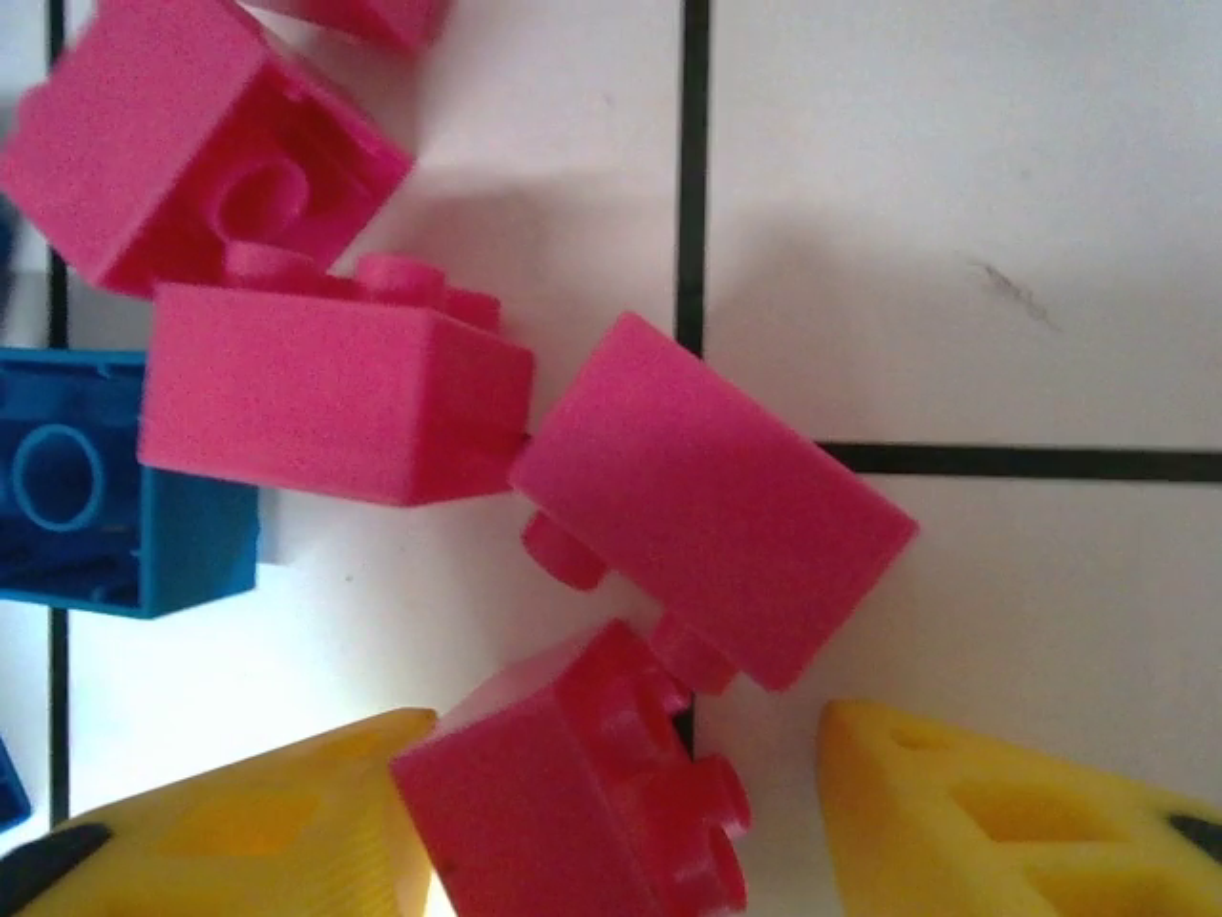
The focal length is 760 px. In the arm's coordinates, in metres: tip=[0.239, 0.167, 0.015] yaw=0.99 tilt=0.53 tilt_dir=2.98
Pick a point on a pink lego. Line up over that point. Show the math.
Pink lego: at (558, 801)
Where the gripper would land: (627, 745)
Gap right in the picture ≈ -0.002 m
Gap up in the picture ≈ 0.003 m
Picture right, in the arm's axes = (cos(yaw), sin(yaw)) = (cos(0.99), sin(0.99)) = (0.549, 0.836)
Picture up, in the arm's axes = (-sin(yaw), cos(yaw)) = (-0.836, 0.549)
Move = gap right × picture right + gap up × picture up = -0.002 × (0.549, 0.836) + 0.003 × (-0.836, 0.549) = (-0.004, 0.000) m
Target = tip + move = (0.239, 0.167) + (-0.004, 0.000) = (0.235, 0.167) m
Length of the move = √((-0.004)² + 0.000²) = 0.004 m
Lined up before moving (within 0.02 m)? 0.004 < 0.02, so yes
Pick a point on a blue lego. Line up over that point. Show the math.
Blue lego: at (104, 533)
Where the gripper would land: (627, 745)
Gap right in the picture ≈ -0.067 m
Gap up in the picture ≈ 0.027 m
Picture right, in the arm's axes = (cos(yaw), sin(yaw)) = (cos(0.99), sin(0.99)) = (0.549, 0.836)
Picture up, in the arm's axes = (-sin(yaw), cos(yaw)) = (-0.836, 0.549)
Move = gap right × picture right + gap up × picture up = -0.067 × (0.549, 0.836) + 0.027 × (-0.836, 0.549) = (-0.059, -0.041) m
Target = tip + move = (0.239, 0.167) + (-0.059, -0.041) = (0.180, 0.126) m
Length of the move = √((-0.059)² + (-0.041)²) = 0.072 m
Lined up before moving (within 0.02 m)? 0.072 ≥ 0.02, so no
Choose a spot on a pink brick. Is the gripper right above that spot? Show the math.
Pink brick: at (172, 142)
Where the gripper would land: (627, 745)
Gap right in the picture ≈ -0.039 m
Gap up in the picture ≈ 0.067 m
Picture right, in the arm's axes = (cos(yaw), sin(yaw)) = (cos(0.99), sin(0.99)) = (0.549, 0.836)
Picture up, in the arm's axes = (-sin(yaw), cos(yaw)) = (-0.836, 0.549)
Move = gap right × picture right + gap up × picture up = -0.039 × (0.549, 0.836) + 0.067 × (-0.836, 0.549) = (-0.077, 0.004) m
Target = tip + move = (0.239, 0.167) + (-0.077, 0.004) = (0.162, 0.171) m
Length of the move = √((-0.077)² + 0.004²) = 0.077 m
Lined up (within 0.02 m)? 0.077 ≥ 0.02, so no
